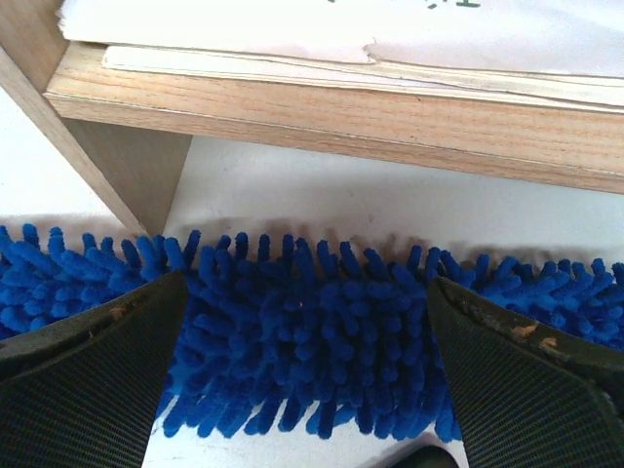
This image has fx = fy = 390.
depth of the spot at (x=214, y=374) (centimetres): 17
the spot at (x=196, y=339) depth (from camera) (centimetres): 17
the spot at (x=214, y=374) ↔ the spot at (x=125, y=252) distance (centimetres): 8
distance from the spot at (x=196, y=339) to the spot at (x=505, y=167) (centimetres): 14
range to the spot at (x=191, y=27) (centimetres): 12
how much farther the spot at (x=125, y=252) is than the spot at (x=505, y=167) (centimetres): 8
